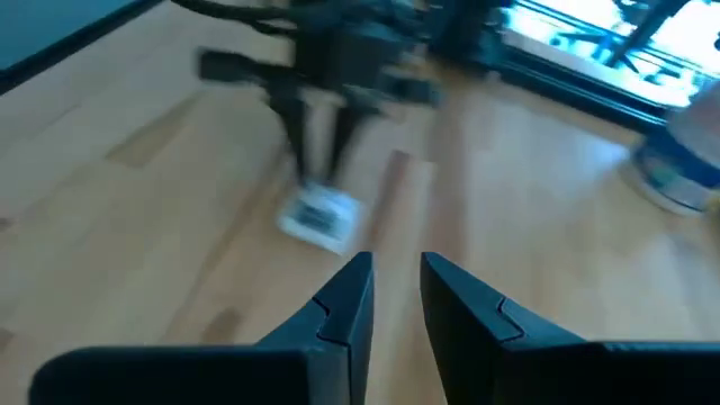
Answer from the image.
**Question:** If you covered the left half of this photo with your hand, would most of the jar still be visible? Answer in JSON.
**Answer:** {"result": "yes"}

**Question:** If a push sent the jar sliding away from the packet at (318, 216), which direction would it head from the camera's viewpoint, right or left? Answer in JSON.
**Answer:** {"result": "right"}

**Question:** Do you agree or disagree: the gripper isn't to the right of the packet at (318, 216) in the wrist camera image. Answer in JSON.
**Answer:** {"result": "disagree"}

